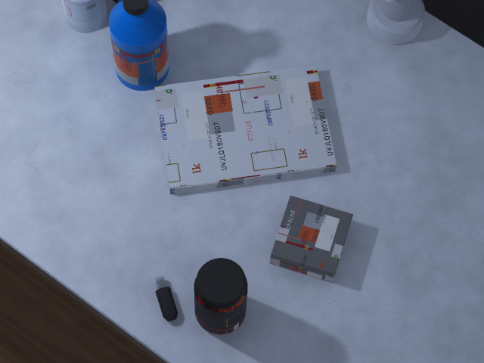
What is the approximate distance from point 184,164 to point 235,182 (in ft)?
0.220

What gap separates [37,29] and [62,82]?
85 mm

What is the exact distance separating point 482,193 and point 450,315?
0.540 feet

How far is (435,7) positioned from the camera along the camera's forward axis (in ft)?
6.627

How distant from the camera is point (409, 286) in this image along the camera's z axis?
1558mm

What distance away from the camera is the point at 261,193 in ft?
5.253

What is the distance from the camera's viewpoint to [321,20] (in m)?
1.700

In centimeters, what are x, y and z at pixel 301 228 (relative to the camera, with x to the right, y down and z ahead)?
(7.1, 5.6, 155.2)

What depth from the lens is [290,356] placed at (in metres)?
1.521

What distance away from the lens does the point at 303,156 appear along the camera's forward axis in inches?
63.14

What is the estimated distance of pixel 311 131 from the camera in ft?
5.307

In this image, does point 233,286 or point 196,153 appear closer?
point 233,286

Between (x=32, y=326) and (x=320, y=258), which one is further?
(x=32, y=326)

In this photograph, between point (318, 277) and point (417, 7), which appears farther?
point (417, 7)

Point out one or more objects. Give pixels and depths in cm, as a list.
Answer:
- jar (220, 296): 143.0 cm
- book (244, 129): 161.6 cm

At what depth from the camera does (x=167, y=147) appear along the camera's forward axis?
1.605m

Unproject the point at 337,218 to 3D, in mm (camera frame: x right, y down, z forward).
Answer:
(115, 44, 1559)

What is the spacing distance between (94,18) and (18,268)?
3.077 ft
